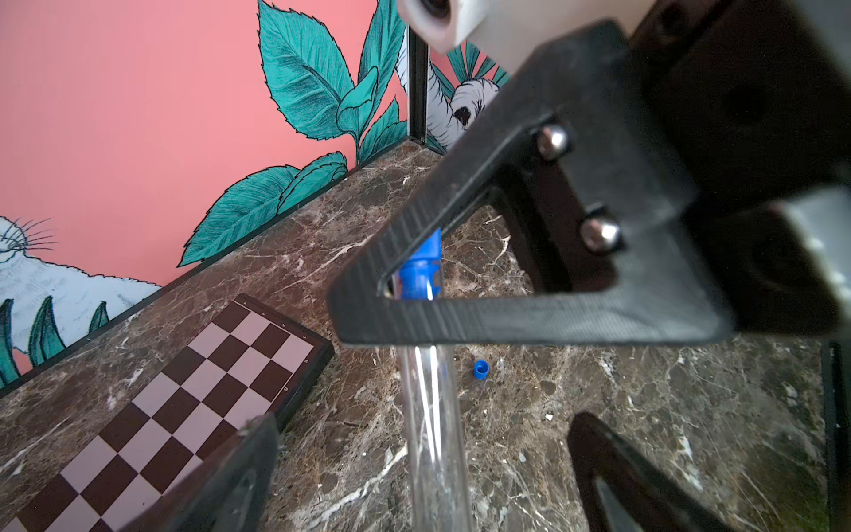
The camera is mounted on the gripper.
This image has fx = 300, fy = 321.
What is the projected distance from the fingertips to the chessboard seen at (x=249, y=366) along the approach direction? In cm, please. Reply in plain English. Counting only the direction the gripper points, the chessboard seen at (x=249, y=366) is ahead of the jaw tips by 17.7 centimeters.
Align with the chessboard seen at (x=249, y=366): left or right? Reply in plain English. Compared with the jaws, the chessboard seen at (x=249, y=366) is off to the left.
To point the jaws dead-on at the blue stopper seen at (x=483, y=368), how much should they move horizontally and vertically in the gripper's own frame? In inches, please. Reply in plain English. The alignment correction needed for the blue stopper seen at (x=483, y=368) in gripper coordinates is 3.0 inches to the right and 6.9 inches down.
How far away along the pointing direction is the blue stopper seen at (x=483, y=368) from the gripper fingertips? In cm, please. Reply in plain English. The forward distance from the fingertips along the gripper's pointing direction to the blue stopper seen at (x=483, y=368) is 19.1 centimeters.
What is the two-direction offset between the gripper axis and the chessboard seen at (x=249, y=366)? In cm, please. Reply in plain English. To line the gripper up with the chessboard seen at (x=249, y=366) in its own frame, it should move 18.3 centimeters to the left and 15.7 centimeters down.
